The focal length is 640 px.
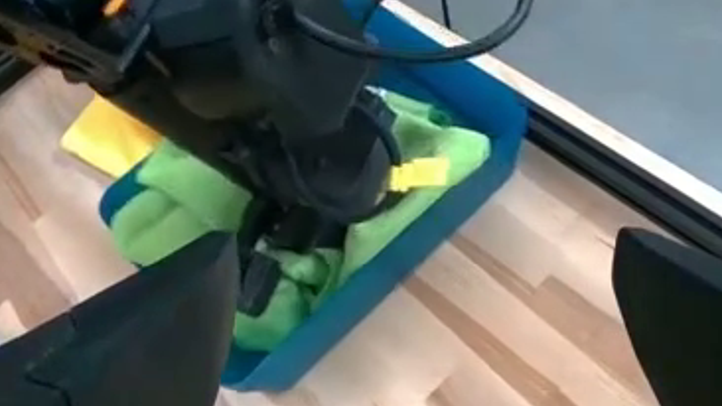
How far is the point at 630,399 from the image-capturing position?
37.6cm

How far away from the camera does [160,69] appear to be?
0.907 feet

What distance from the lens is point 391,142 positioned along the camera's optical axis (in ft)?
1.12

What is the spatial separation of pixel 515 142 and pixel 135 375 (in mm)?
382

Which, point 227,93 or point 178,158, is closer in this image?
point 227,93

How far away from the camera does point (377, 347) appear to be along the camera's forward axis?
0.43 m

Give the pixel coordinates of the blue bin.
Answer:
(472, 119)

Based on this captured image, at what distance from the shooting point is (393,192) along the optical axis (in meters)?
0.37

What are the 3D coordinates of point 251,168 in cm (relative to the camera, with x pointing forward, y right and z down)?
(32.9, -5.5, -1.8)

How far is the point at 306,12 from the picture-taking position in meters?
0.26

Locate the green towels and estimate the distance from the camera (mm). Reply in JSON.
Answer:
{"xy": [460, 156], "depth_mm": 383}

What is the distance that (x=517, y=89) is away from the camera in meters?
0.48

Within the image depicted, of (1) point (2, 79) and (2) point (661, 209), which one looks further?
(1) point (2, 79)

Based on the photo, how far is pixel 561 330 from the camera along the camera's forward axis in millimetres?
404

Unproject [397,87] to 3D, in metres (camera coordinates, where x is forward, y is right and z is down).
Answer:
(0.517, 0.030, -0.094)

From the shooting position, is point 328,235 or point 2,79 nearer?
point 328,235

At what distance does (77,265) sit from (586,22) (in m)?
1.41

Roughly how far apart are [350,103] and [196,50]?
0.07 meters
